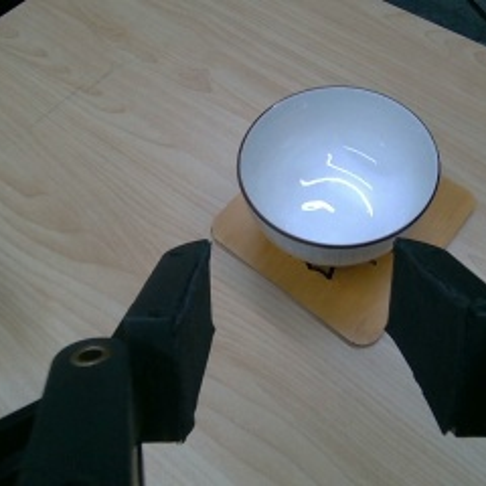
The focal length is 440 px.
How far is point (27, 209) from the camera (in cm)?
34.8
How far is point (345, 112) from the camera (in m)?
0.278
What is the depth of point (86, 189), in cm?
35.1
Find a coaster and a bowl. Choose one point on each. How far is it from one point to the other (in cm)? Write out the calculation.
Coaster: pixel (343, 296), depth ≈ 29.0 cm
Bowl: pixel (337, 156), depth ≈ 27.4 cm
Offset in the image plane ≈ 8.9 cm
Depth offset = 29.0 - 27.4 = 1.6 cm
Total distance = √(offset in the image plane² + depth offset²) = √(8.9² + 1.6²) = 9.0 cm
